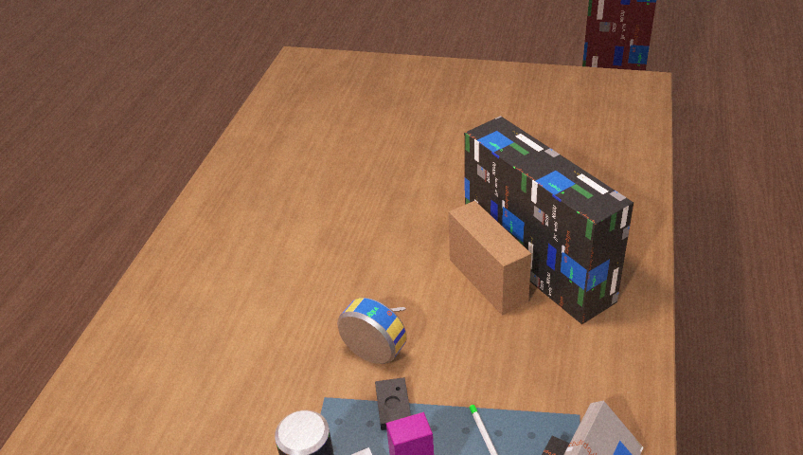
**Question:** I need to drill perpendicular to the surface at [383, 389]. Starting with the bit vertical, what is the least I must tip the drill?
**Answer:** about 0 deg

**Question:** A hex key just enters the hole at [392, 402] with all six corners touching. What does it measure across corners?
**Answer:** about 0.02 metres

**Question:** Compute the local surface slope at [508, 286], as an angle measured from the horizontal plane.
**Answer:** about 90 deg

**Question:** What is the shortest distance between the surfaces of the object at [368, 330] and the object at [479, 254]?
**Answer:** about 0.14 metres

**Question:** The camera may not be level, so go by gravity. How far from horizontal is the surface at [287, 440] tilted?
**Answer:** about 1 deg

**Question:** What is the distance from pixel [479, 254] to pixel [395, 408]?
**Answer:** about 0.24 metres

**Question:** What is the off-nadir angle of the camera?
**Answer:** about 49 deg

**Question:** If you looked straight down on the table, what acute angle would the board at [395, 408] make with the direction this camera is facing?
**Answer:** about 4 deg

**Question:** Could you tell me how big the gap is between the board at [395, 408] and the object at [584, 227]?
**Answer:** about 0.24 metres

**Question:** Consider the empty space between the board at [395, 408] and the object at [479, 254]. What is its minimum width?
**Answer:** about 0.17 metres

